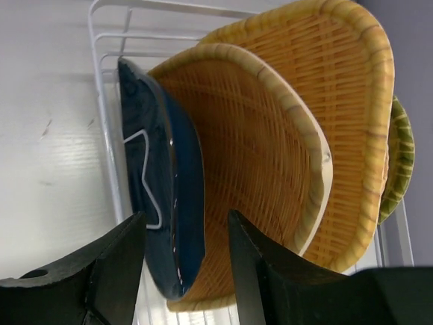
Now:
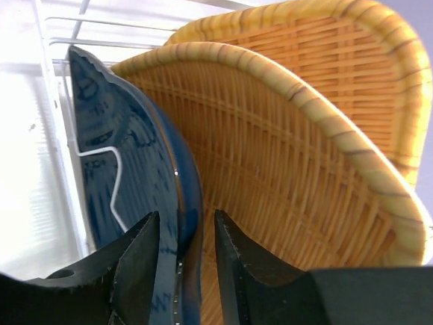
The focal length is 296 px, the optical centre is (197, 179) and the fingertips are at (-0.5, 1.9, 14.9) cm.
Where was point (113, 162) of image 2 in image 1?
[144, 143]
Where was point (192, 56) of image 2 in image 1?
[200, 56]
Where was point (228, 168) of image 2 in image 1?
[235, 147]
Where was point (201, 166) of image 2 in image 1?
[217, 148]
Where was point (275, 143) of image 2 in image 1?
[260, 119]
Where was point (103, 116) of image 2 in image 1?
[140, 109]
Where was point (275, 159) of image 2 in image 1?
[262, 133]
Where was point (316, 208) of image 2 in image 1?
[287, 167]
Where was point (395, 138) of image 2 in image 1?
[367, 112]
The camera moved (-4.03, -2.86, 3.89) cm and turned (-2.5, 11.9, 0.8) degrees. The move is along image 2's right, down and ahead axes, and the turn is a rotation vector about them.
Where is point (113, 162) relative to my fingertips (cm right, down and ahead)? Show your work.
Match in image 1: (144, 143)
Lens distortion: small
Corrected for the turn = (144, 143) rotated by (2.5, -11.9, -0.8) degrees = (76, 128)
Shift in x = 76 - 113 = -37 px
Pixels from centre = 76 - 197 = -121 px
Depth = (focal length * move right - pixels from centre * move ahead) / shift = (296 * (-4.03) - (-121) * 3.89) / (-37) = (-1192.88 - (-470.69)) / (-37) = -722.19 / (-37) = 19.5 cm
Right of the camera = (x - centre x) * depth / focal length = (113 - 197) * 19.5 / 296 = -5.5 cm
Down from the camera = (y - centre y) * depth / focal length = (162 - 179) * 19.5 / 296 = -1.1 cm
Offset = (right, down, depth) - fingertips = (-5.5, -1.1, 19.5) - (-0.5, 1.9, 14.9) = (-5.0, -3.0, 4.6) cm
Between the fingers? no
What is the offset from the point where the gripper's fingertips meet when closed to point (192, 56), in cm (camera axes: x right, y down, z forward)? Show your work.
Match in image 1: (200, 56)
Lens distortion: small
Corrected for the turn = (200, 56) rotated by (2.5, -11.9, -0.8) degrees = (135, 38)
Shift in x = 135 - 192 = -57 px
Pixels from centre = 135 - 197 = -62 px
Depth = (focal length * move right - pixels from centre * move ahead) / shift = (296 * (-4.03) - (-62) * 3.89) / (-57) = (-1192.88 - (-241.18)) / (-57) = -951.7 / (-57) = 16.7 cm
Right of the camera = (x - centre x) * depth / focal length = (192 - 197) * 16.7 / 296 = -0.3 cm
Down from the camera = (y - centre y) * depth / focal length = (56 - 179) * 16.7 / 296 = -6.9 cm
Offset = (right, down, depth) - fingertips = (-0.3, -6.9, 16.7) - (-0.5, 1.9, 14.9) = (0.2, -8.8, 1.8) cm
Between the fingers? no
